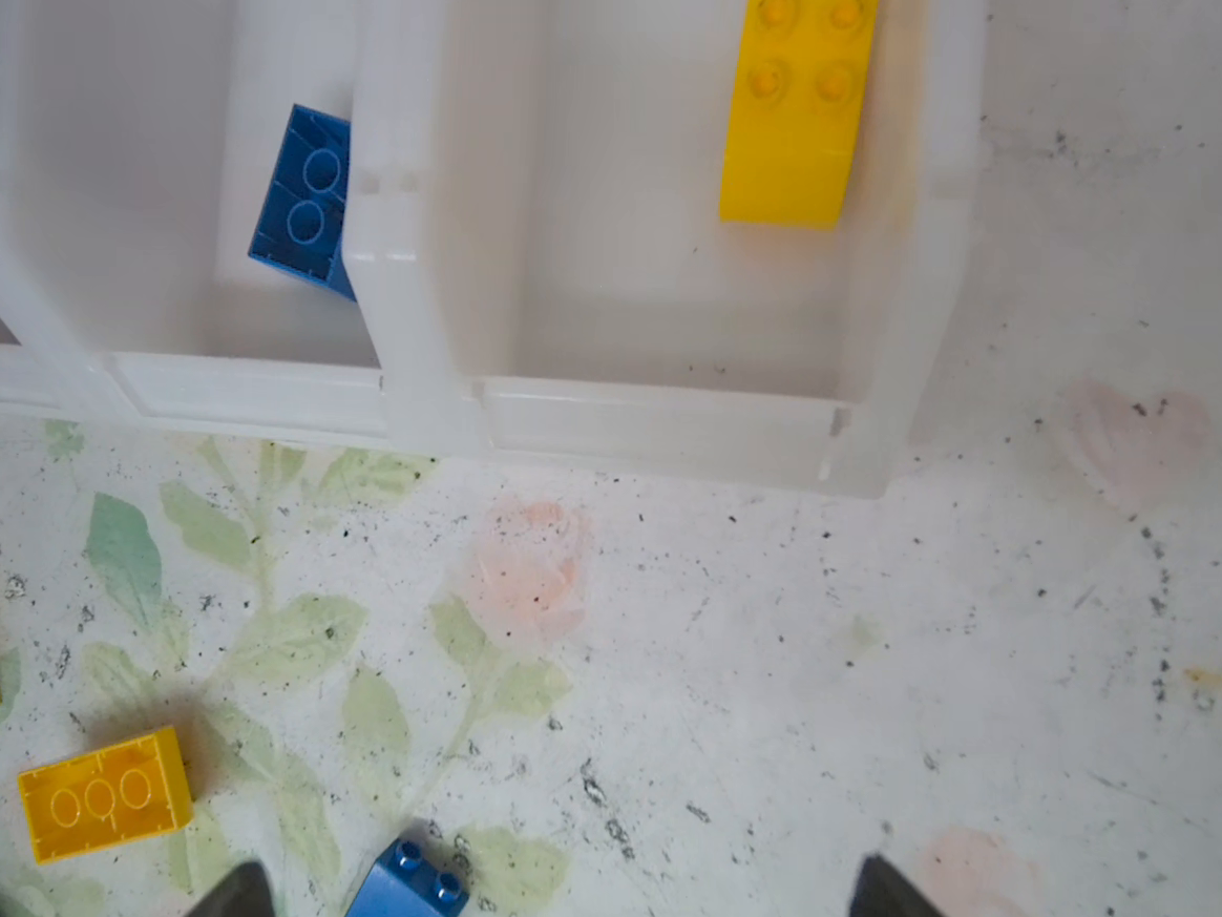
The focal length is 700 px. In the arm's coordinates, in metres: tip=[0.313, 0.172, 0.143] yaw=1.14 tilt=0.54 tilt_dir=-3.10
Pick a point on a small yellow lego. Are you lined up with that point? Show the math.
Small yellow lego: at (806, 33)
Spot straight below the gripper: (665, 666)
Offset right in the image ~ 0.040 m
Offset up in the image ~ 0.156 m
Image right, in the arm's axes = (cos(yaw), sin(yaw)) = (cos(1.14), sin(1.14)) = (0.418, 0.909)
Image up, in the arm's axes = (-sin(yaw), cos(yaw)) = (-0.909, 0.418)
Move = offset right * image right + offset up * image up = 0.040 * (0.418, 0.909) + 0.156 * (-0.909, 0.418) = (-0.125, 0.102) m
Target = tip + move = (0.313, 0.172) + (-0.125, 0.102) = (0.188, 0.274) m
Distance to move = sqrt((-0.125)**2 + 0.102**2) = 0.161 m
Lined up (within 0.02 m)? 0.161 >= 0.02, so no
